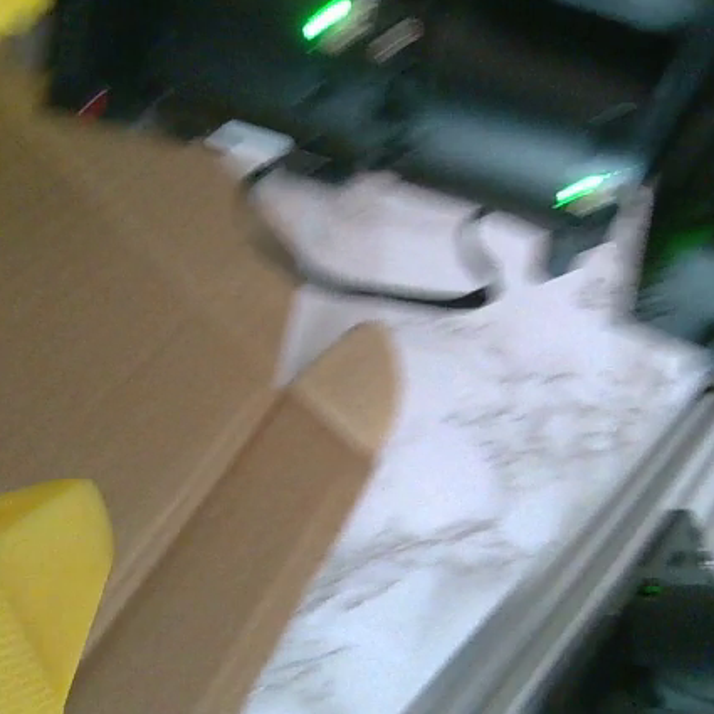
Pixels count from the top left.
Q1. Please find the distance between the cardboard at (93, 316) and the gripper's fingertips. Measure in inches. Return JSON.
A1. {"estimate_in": 6.1}

